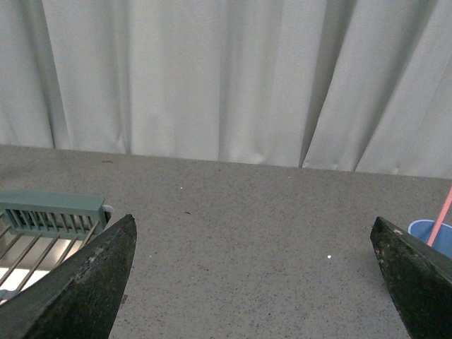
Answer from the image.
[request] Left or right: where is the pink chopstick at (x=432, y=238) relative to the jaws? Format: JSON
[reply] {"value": "right"}
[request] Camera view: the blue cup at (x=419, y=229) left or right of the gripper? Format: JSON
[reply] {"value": "right"}
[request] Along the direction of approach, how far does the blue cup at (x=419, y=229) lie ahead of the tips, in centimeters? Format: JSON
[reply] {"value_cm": 21.9}
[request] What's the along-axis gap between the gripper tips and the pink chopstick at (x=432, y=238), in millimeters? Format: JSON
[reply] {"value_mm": 194}
